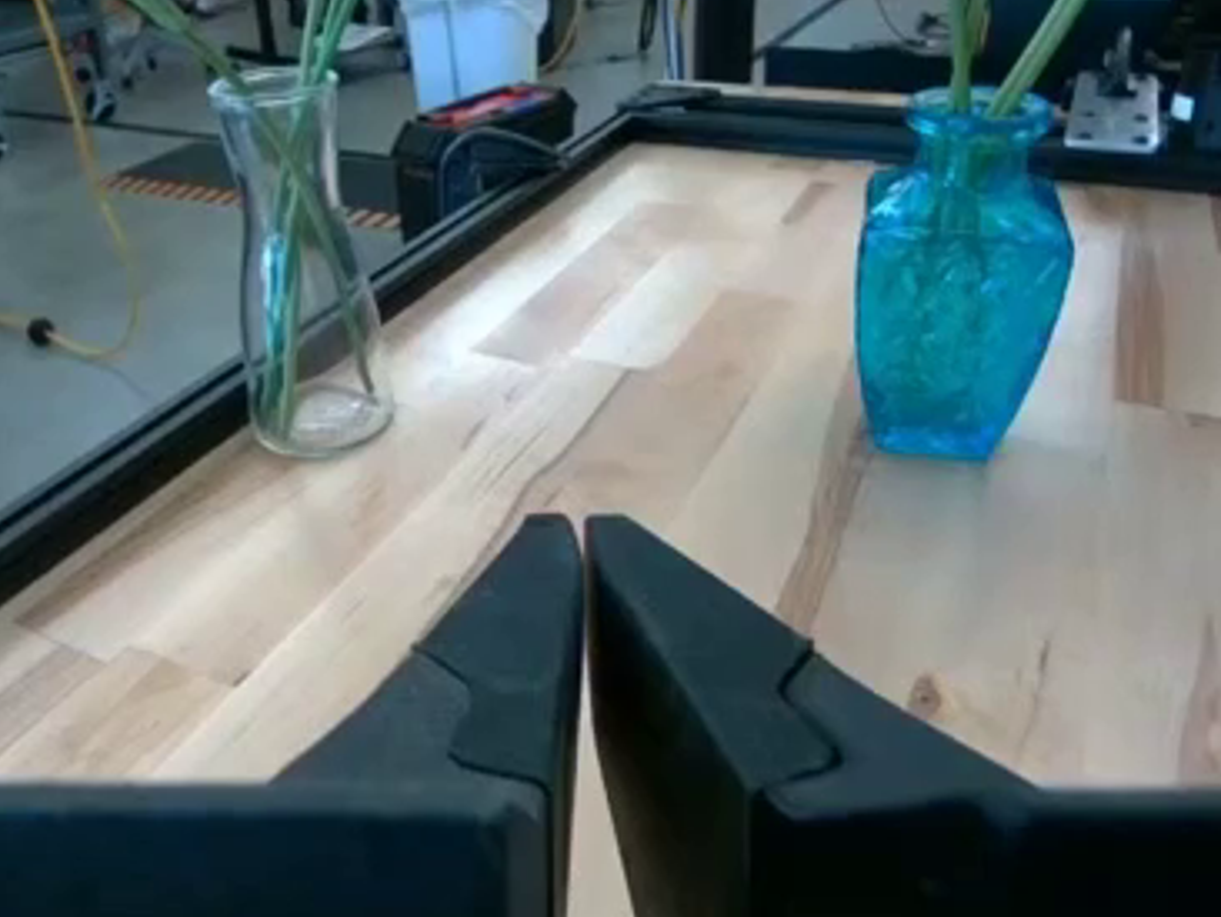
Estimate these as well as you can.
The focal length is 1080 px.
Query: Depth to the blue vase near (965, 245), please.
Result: ~358 millimetres
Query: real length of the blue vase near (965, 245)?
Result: ~127 millimetres
